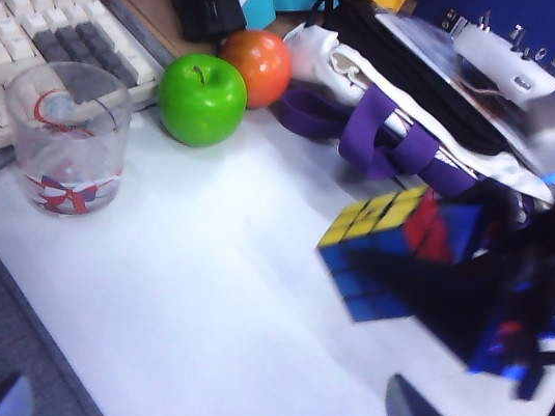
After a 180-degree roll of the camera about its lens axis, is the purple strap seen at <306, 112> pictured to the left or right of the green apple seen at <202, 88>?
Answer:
left
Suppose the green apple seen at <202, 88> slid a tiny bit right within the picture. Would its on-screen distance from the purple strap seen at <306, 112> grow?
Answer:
no
